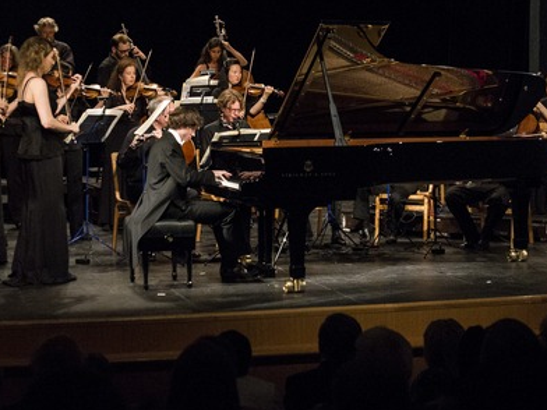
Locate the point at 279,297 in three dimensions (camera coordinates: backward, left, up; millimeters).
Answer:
(-7089, -40, -611)

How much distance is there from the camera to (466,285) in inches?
298

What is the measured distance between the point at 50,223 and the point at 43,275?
0.38m

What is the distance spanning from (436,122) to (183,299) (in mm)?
2530

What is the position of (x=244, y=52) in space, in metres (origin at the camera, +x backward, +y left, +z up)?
(-13.21, 0.36, 1.90)

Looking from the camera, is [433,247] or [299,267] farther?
[433,247]

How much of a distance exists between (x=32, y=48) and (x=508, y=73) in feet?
11.6

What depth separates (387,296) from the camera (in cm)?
716

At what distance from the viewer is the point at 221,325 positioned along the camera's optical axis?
19.0ft

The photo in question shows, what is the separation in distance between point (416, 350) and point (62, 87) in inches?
138

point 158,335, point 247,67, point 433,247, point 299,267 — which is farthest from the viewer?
point 247,67

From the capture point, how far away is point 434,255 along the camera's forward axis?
8.85m

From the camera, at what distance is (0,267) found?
8.02m

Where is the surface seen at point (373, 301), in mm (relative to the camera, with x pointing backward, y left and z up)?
(-6964, -643, -624)

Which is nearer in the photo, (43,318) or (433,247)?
(43,318)

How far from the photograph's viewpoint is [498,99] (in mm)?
8265

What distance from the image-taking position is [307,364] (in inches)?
232

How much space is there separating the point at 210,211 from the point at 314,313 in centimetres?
183

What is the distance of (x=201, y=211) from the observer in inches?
298

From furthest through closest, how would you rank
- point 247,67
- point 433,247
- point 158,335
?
point 247,67
point 433,247
point 158,335

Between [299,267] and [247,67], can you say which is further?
[247,67]

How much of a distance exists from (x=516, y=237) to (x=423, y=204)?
116 centimetres

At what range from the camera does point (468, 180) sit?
7.71 m
